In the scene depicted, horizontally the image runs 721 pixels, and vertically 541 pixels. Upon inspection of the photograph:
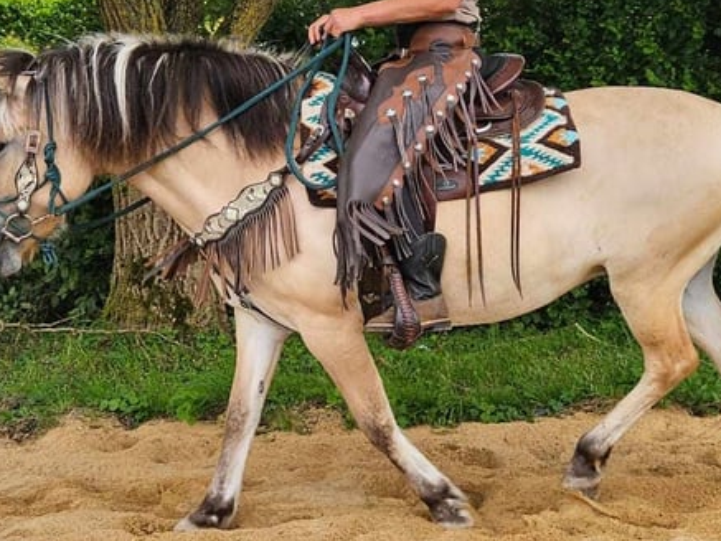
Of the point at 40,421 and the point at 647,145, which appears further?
the point at 40,421

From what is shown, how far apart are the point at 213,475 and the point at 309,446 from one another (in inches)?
38.5

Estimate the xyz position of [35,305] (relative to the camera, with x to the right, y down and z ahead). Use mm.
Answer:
(-2228, 242, 8232)

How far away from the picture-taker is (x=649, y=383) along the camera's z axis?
4377 millimetres

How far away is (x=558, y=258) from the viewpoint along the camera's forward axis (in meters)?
4.31

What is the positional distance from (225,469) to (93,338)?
10.6 feet

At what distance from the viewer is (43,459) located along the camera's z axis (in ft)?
18.4

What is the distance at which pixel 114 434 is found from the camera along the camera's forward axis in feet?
19.5

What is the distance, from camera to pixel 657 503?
4.50m

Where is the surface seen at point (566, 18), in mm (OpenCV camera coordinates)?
(1318, -1608, 7483)

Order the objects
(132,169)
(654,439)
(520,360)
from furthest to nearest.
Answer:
1. (520,360)
2. (654,439)
3. (132,169)

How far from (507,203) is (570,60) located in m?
3.59

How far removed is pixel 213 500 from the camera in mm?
4449

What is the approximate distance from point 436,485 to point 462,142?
1.24m

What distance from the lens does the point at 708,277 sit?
4658 millimetres

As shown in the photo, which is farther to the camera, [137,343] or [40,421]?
[137,343]

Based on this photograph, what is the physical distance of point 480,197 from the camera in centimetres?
419

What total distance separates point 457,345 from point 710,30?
2601 millimetres

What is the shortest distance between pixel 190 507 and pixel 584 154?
2103 mm

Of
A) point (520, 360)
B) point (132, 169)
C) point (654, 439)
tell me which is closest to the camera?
point (132, 169)

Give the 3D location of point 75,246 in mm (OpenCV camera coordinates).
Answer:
(-1906, -161, 8004)

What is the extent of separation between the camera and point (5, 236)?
407cm

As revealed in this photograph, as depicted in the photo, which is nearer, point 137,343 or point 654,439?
point 654,439
